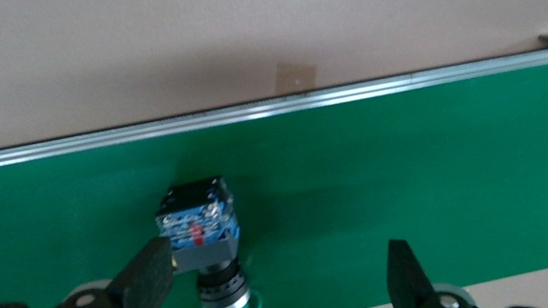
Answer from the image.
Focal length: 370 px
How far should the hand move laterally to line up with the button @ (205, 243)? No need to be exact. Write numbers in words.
Left by four centimetres
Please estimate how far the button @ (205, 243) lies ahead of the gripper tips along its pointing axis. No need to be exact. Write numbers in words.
Three centimetres
